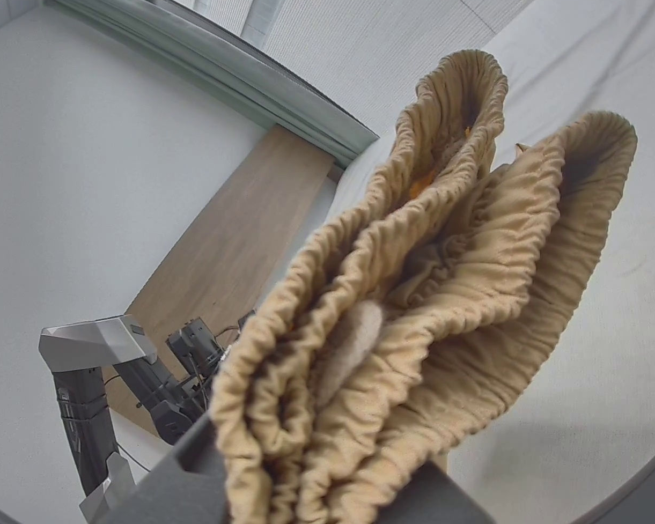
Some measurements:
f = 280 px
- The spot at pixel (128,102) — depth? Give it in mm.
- about 1043 millimeters
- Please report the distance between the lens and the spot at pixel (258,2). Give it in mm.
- about 938 millimeters
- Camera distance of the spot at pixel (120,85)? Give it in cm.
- about 103.2 centimeters
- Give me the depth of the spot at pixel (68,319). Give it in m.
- about 0.772 meters
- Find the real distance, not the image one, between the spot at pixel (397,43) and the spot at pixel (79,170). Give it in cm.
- about 149.5 centimeters
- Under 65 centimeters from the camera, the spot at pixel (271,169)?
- no
